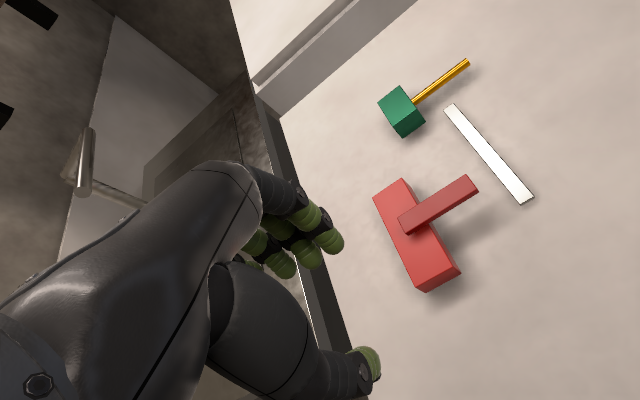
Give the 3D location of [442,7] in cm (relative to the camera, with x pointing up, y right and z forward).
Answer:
(46.1, 29.3, 86.8)

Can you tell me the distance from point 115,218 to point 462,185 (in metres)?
1.708

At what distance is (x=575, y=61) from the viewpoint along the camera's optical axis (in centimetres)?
62.1

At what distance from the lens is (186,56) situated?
10.839ft

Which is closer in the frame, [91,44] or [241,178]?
[241,178]

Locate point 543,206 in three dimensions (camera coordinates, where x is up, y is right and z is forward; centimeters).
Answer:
(-1.0, 34.5, 55.9)

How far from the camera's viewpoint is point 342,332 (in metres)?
1.179

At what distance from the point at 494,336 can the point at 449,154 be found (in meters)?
0.331

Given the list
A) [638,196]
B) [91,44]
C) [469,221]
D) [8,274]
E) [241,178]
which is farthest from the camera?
[91,44]

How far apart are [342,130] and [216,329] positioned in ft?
2.755

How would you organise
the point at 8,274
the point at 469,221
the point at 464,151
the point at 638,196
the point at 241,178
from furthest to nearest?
the point at 8,274
the point at 464,151
the point at 469,221
the point at 638,196
the point at 241,178

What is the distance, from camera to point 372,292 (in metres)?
0.673

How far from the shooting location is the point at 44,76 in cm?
196.2

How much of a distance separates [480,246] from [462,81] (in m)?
0.356

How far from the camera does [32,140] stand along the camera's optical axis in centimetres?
167.7

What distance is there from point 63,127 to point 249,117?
1.083 meters

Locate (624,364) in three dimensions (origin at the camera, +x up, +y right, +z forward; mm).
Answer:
(-198, 366, 436)

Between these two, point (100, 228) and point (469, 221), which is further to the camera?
point (100, 228)

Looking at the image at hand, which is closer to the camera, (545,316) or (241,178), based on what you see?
(241,178)

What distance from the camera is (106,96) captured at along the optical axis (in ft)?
7.353

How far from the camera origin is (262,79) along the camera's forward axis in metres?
1.185

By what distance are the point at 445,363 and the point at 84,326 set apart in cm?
58.5

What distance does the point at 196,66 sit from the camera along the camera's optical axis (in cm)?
339.5
